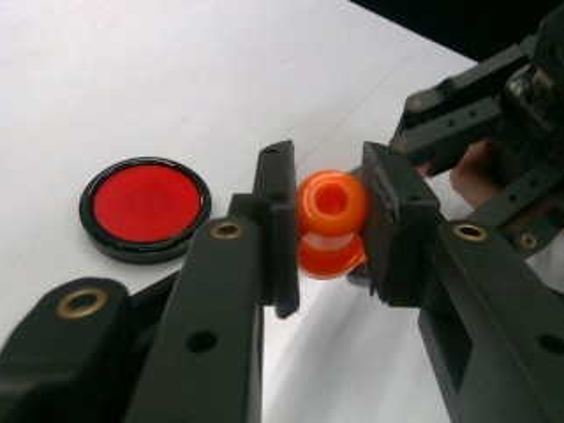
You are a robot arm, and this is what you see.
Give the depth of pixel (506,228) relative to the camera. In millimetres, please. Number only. 145
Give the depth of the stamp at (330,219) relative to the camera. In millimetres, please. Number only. 100
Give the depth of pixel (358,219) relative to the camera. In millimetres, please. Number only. 100
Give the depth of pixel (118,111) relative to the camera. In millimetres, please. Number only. 273
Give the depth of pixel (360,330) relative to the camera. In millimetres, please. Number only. 204
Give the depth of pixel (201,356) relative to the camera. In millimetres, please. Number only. 50
